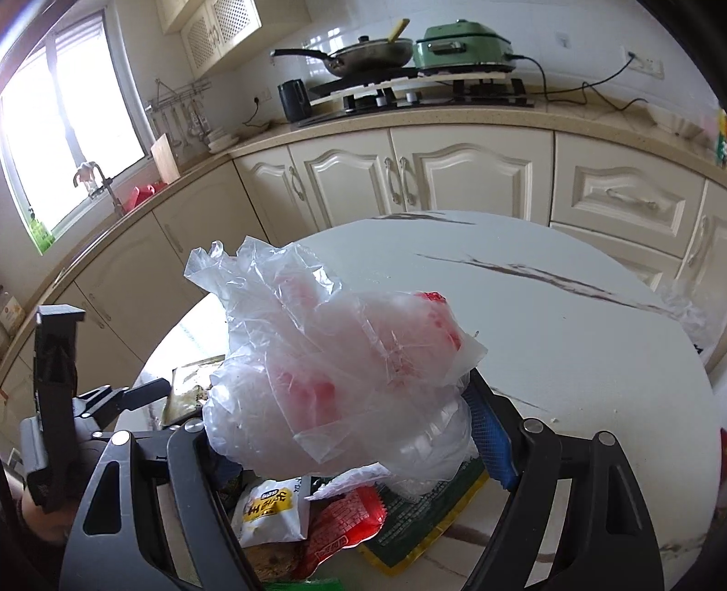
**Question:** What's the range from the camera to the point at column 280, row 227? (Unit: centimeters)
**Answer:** 121.8 centimeters

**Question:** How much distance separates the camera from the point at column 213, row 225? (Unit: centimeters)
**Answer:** 109.5 centimeters

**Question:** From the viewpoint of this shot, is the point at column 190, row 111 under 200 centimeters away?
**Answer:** yes

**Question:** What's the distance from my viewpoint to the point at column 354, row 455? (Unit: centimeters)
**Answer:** 8.4 centimeters

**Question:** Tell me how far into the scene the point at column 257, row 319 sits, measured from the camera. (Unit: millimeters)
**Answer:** 91 millimeters

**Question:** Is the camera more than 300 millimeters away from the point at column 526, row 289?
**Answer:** no

